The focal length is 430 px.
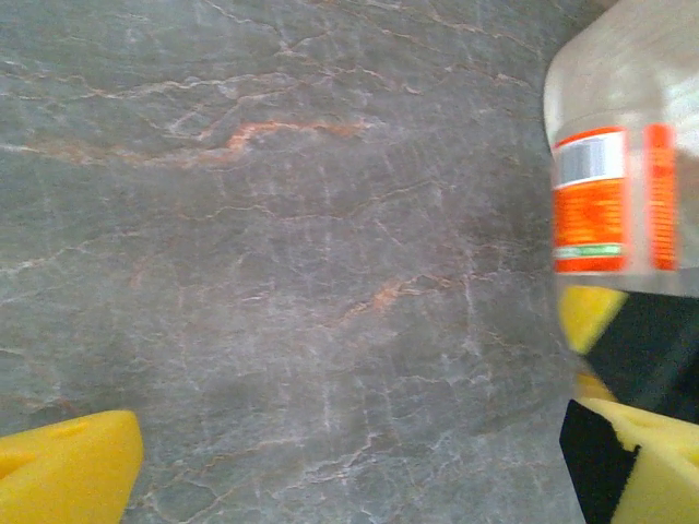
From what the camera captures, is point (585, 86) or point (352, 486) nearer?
point (352, 486)

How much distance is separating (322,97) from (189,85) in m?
0.074

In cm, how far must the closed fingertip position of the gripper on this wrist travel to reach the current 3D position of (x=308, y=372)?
11.9

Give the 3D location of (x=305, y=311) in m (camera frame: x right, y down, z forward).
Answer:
(-0.019, 0.024, 0.215)

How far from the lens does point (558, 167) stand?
0.870 ft

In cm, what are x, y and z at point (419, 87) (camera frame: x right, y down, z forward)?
(5.0, -11.7, 28.5)

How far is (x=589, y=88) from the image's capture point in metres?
0.292

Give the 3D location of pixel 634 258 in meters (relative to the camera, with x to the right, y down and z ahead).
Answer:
(0.158, -0.003, 0.232)

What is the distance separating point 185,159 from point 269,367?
0.106m

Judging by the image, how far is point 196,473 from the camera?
178mm

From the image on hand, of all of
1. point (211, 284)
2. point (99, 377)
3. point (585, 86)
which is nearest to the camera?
point (99, 377)

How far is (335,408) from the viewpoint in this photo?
212mm

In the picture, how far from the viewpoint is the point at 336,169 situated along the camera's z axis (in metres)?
0.242

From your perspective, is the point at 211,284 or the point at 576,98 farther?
the point at 576,98

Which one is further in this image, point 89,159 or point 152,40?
point 152,40

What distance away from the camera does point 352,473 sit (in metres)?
0.209

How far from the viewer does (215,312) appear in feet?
0.642

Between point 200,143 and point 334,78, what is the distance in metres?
0.094

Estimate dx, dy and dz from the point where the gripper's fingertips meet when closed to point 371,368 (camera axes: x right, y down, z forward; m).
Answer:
(0.013, 0.021, 0.132)

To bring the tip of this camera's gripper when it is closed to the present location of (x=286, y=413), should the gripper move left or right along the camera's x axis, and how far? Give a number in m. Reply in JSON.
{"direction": "left", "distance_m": 0.028}

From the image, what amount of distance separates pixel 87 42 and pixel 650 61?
0.309 m

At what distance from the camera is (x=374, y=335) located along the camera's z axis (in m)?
0.230

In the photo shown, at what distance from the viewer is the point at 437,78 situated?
0.295 m

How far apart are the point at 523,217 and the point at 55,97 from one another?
0.282 meters

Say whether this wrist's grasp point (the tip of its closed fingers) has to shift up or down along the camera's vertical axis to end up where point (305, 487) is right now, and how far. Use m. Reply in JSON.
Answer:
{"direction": "down", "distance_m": 0.069}

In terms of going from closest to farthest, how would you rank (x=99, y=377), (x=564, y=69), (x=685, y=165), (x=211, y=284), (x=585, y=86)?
(x=99, y=377) < (x=211, y=284) < (x=685, y=165) < (x=585, y=86) < (x=564, y=69)

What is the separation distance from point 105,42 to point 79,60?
0.052 feet
